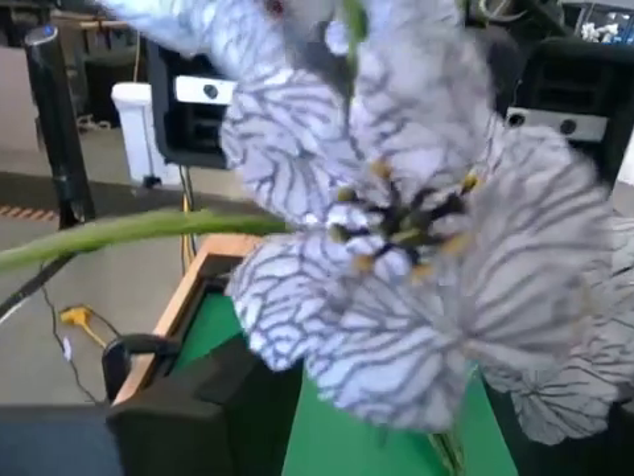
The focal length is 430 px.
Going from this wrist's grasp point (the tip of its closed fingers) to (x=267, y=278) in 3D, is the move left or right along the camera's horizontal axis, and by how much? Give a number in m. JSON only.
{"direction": "left", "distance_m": 0.027}

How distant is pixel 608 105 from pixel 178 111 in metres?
0.172

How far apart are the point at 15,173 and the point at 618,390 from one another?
11.757 ft

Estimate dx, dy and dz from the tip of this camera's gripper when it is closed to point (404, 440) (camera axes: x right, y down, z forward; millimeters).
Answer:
(71, 187, 319)

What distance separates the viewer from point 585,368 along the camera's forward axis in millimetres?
63

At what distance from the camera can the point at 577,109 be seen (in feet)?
0.527

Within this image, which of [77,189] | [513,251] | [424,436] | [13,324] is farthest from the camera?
[77,189]

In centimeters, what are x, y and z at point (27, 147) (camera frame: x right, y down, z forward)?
(-214.2, -67.1, 334.5)

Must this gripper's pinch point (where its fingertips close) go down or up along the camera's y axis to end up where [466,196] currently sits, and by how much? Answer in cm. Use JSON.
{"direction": "up", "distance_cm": 2.6}

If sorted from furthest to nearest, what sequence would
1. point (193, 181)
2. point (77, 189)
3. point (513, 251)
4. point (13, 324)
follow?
1. point (193, 181)
2. point (77, 189)
3. point (13, 324)
4. point (513, 251)

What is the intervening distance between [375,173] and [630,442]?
49 mm

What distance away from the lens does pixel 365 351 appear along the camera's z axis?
0.201 ft

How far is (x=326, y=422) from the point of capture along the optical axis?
0.444 meters

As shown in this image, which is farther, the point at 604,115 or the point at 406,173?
the point at 604,115

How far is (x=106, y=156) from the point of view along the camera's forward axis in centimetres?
342.5

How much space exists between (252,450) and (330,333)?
0.076 feet

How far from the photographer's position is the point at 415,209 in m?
0.062

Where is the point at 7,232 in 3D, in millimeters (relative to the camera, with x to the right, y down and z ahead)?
(-1603, -30, 2346)

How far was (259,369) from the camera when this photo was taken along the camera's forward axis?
0.237 ft

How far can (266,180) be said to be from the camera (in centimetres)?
7.3

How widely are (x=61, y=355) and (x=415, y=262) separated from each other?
187.6cm

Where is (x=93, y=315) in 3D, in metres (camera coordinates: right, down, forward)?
(-0.917, 0.319, 1.832)

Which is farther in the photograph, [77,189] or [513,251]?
[77,189]

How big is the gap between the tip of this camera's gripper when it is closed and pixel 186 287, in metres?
0.547

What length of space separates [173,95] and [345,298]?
14.6 centimetres

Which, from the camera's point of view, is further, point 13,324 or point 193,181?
point 193,181

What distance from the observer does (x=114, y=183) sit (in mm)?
3032
